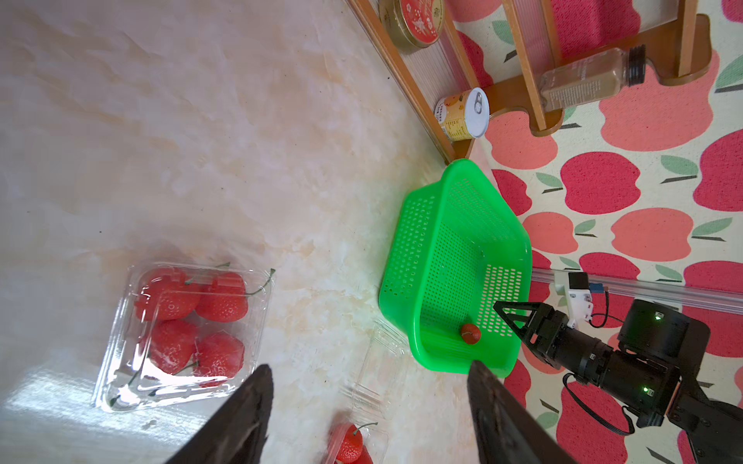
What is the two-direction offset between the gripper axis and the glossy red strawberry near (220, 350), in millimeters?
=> left by 119 mm, then down by 90 mm
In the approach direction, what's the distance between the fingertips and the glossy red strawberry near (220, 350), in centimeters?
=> 8.4 cm
